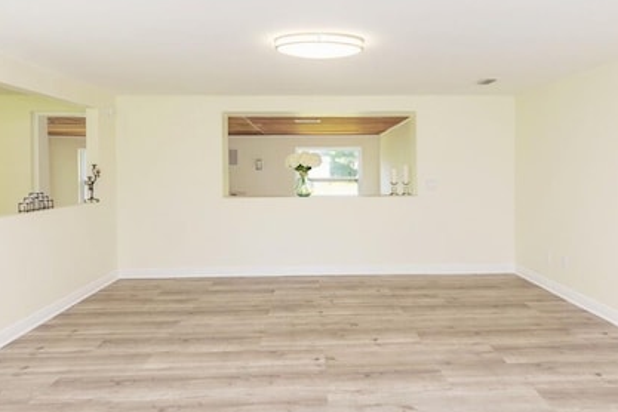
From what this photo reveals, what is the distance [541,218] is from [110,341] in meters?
4.32

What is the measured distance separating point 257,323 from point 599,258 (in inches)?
118

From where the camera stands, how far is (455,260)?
18.9 feet

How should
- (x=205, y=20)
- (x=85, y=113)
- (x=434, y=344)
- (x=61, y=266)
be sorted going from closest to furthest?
(x=205, y=20) → (x=434, y=344) → (x=61, y=266) → (x=85, y=113)

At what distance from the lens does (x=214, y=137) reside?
5.65 meters

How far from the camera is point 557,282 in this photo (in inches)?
190

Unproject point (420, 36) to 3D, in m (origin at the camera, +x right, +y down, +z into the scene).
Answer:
(0.72, -1.10, 3.00)

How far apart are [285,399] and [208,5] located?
2174 mm

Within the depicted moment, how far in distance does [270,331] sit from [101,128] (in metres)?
3.03

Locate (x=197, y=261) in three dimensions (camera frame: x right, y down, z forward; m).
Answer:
(-1.31, 0.64, 5.79)

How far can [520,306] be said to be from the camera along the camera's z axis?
4.45 meters

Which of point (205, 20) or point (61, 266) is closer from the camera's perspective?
point (205, 20)

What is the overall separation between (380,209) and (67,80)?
3.58m

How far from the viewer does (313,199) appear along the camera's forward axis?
5.73 metres

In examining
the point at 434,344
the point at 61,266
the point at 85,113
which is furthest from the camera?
the point at 85,113

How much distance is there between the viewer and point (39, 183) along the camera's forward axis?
5731 millimetres

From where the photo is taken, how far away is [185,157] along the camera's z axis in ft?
18.6

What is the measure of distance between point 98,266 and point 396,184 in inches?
141

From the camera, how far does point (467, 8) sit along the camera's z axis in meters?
2.45

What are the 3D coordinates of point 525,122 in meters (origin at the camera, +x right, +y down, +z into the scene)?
(2.49, -0.97, 5.37)

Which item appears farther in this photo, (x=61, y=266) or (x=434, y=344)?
(x=61, y=266)

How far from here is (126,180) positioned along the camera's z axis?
569 centimetres
